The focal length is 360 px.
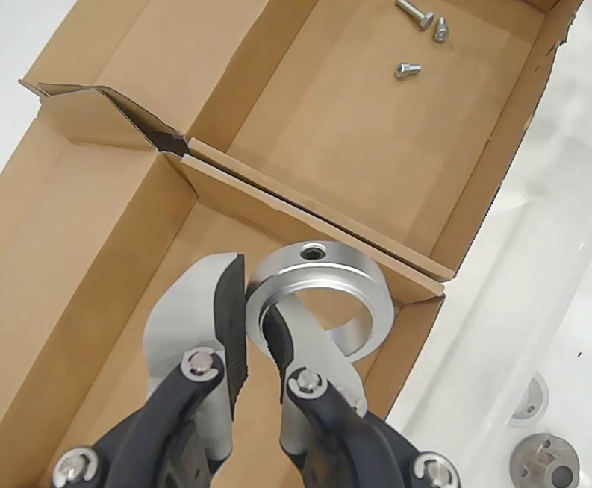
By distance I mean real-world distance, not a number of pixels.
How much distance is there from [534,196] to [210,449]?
1.182 feet

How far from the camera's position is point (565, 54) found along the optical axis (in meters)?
0.378

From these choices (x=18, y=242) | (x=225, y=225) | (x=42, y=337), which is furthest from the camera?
(x=18, y=242)

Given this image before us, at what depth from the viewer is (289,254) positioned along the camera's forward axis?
11.3 cm

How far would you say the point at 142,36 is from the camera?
375mm

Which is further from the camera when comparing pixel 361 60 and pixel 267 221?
pixel 361 60

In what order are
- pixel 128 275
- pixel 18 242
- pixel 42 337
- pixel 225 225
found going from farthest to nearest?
pixel 18 242 → pixel 225 225 → pixel 128 275 → pixel 42 337

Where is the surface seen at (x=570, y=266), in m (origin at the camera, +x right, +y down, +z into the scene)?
(0.239, 0.020, 0.329)

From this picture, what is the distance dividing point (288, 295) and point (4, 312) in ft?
1.012

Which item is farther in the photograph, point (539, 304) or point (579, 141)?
point (579, 141)

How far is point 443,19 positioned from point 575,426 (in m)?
0.379

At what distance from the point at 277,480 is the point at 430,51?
406 mm

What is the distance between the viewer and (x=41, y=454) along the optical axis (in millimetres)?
248

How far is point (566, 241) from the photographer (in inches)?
13.14

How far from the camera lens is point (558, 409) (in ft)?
0.982

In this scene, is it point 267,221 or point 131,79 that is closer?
point 267,221

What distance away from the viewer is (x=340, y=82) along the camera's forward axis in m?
0.352

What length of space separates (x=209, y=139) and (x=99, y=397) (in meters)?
0.237

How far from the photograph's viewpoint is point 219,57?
28.2cm

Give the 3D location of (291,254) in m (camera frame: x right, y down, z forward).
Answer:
(-0.001, 0.003, 0.113)

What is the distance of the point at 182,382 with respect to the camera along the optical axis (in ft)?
0.247

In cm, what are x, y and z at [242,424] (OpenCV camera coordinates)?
(-4.3, 14.9, 27.6)

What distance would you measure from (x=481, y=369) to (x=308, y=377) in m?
0.278
